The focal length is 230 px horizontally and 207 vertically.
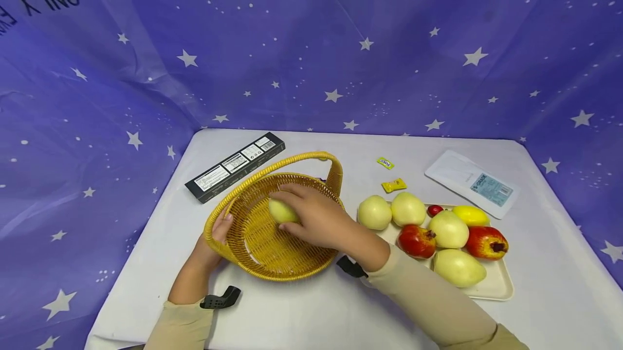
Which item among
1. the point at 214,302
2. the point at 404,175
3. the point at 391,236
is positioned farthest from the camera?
the point at 404,175

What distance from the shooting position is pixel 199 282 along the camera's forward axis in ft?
1.343

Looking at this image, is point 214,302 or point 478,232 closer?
point 214,302

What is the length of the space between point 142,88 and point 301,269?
57.6 centimetres

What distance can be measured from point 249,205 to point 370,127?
429 millimetres

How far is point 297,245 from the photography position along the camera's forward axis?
1.657 ft

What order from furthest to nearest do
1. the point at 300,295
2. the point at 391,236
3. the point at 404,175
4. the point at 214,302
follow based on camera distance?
1. the point at 404,175
2. the point at 391,236
3. the point at 300,295
4. the point at 214,302

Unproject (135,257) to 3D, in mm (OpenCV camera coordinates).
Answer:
(-390, 200, 504)

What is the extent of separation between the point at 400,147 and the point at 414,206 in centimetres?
25.0

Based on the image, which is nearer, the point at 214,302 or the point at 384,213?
the point at 214,302

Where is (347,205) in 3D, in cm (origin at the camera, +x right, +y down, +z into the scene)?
(8.8, 8.4, 57.4)

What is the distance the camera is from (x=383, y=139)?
734 millimetres

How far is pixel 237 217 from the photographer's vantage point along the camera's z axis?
50.9 cm

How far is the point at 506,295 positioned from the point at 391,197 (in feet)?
0.982

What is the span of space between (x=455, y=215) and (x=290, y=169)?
1.547 feet

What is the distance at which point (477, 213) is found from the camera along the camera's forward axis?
495mm

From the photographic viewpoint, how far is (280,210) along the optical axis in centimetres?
40.1

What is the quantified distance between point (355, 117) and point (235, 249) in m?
0.491

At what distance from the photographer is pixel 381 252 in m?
0.327

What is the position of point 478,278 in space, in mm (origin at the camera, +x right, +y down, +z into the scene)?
(303, 210, 419)

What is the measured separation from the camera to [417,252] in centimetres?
45.0

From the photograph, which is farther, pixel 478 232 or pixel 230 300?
pixel 478 232

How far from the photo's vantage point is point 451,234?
462mm
